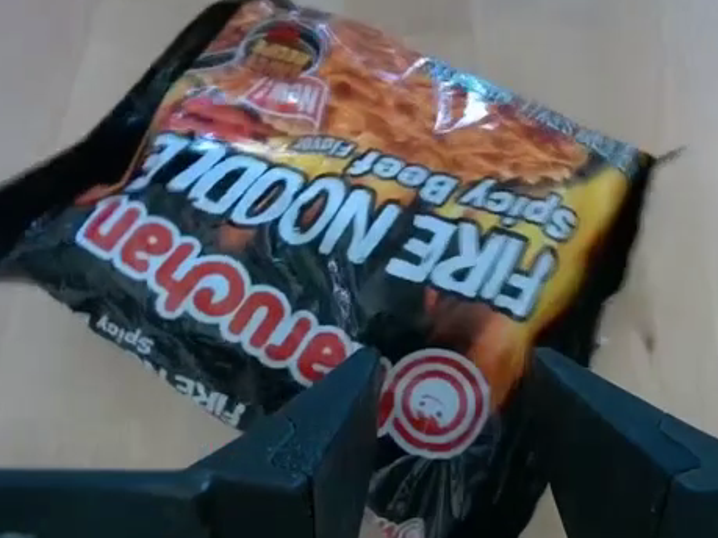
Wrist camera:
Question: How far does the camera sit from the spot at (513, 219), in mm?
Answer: 119 mm

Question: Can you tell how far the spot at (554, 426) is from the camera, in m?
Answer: 0.086 m

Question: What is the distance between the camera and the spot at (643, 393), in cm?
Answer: 13.2 cm

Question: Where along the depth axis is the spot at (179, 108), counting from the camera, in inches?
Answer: 5.6 in

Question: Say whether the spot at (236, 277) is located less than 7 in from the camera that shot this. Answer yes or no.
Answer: Yes

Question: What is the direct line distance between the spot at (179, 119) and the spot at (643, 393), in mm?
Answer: 147 mm

